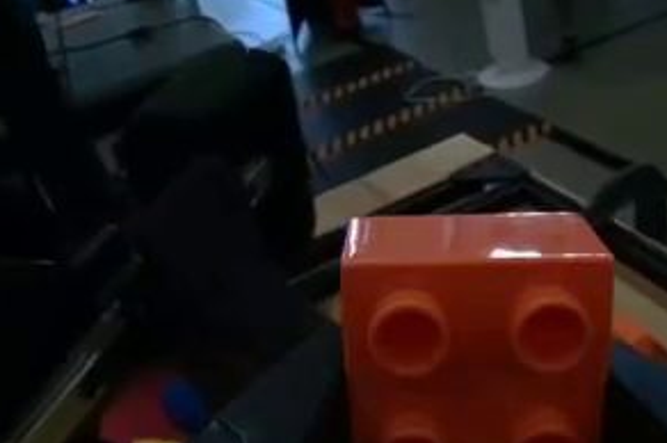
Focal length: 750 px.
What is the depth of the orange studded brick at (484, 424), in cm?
9.0
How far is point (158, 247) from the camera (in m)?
0.145
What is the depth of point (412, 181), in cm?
81.4
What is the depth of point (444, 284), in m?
0.086
